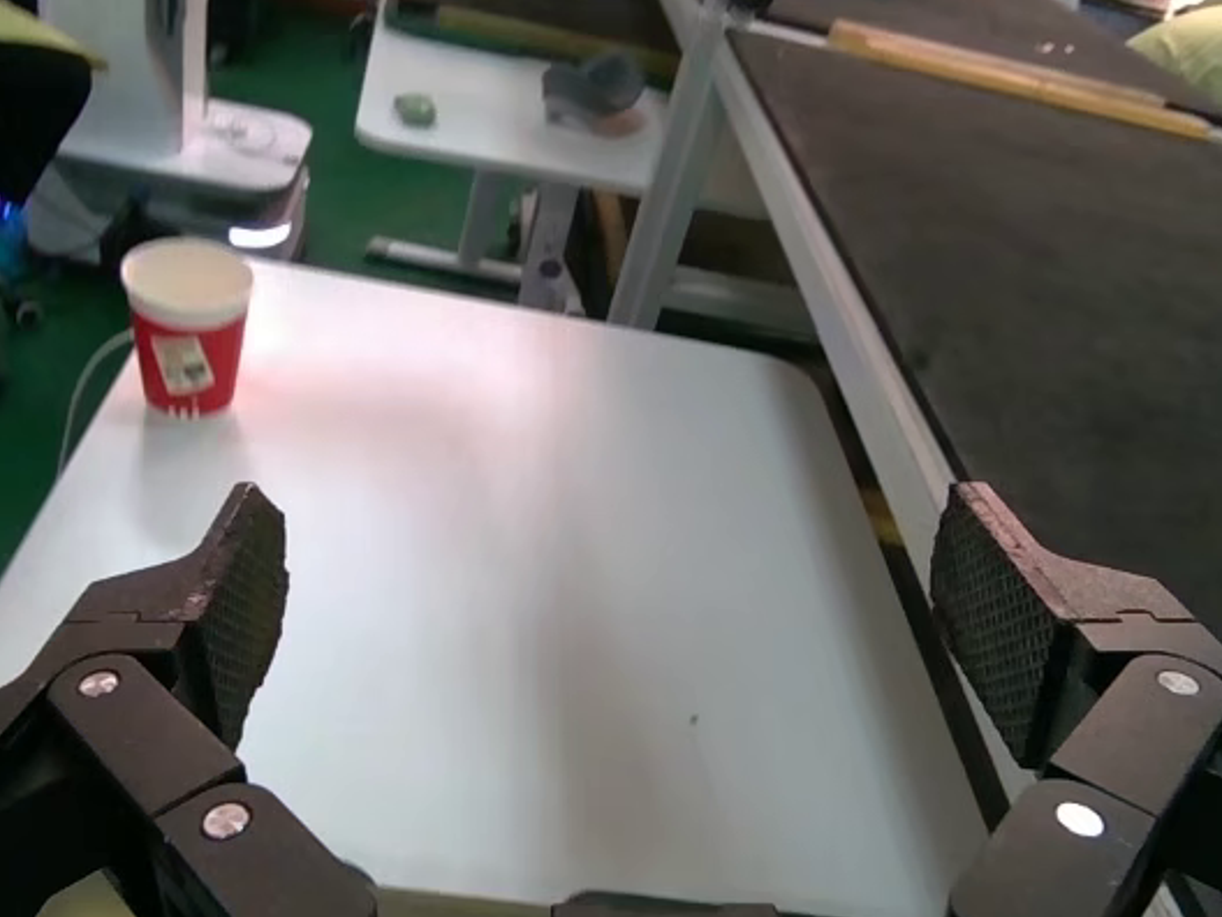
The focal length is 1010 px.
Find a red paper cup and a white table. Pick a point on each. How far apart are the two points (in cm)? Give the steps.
Red paper cup: at (181, 327), depth ≈ 65.1 cm
White table: at (477, 582), depth ≈ 65.3 cm
Difference across the image ≈ 25.2 cm
Depth difference = 65.3 − 65.1 = 0.2 cm
Distance = √(difference across the image² + depth difference²) = √(25.2² + 0.2²) = 25.2 cm
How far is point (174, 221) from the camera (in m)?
2.185
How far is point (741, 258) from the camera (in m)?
1.314
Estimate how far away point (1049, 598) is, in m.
0.117
